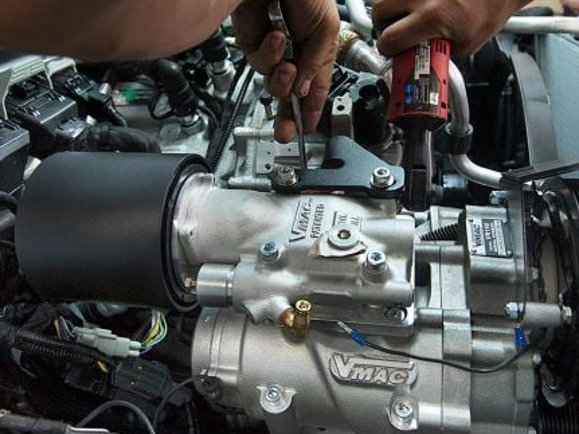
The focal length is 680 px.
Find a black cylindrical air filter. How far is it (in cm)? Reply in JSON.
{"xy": [104, 227], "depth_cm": 48.1}
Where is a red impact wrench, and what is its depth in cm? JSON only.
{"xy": [433, 54], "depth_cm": 57.0}
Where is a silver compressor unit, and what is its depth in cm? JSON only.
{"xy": [360, 309], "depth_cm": 47.7}
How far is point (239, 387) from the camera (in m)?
0.494
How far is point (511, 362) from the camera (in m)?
0.465
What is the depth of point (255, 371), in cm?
48.9
